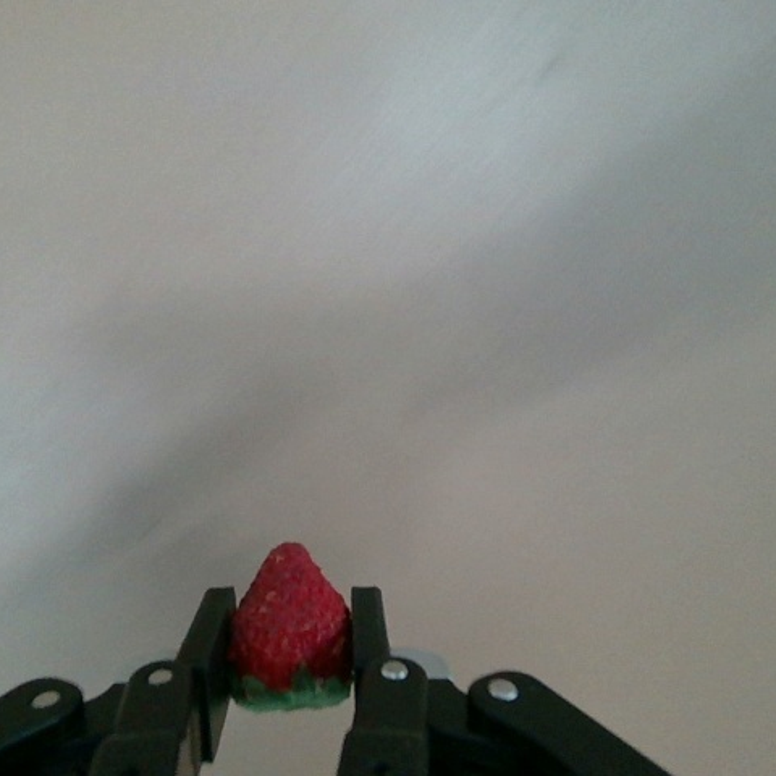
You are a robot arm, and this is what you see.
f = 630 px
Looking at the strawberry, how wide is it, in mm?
26
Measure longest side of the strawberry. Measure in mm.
37
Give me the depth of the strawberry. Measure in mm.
136
